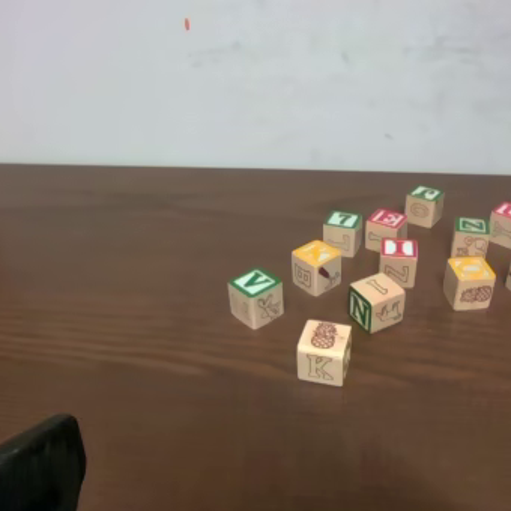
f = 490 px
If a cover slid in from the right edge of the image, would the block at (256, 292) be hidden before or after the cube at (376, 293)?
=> after
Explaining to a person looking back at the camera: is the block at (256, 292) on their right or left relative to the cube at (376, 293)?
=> right
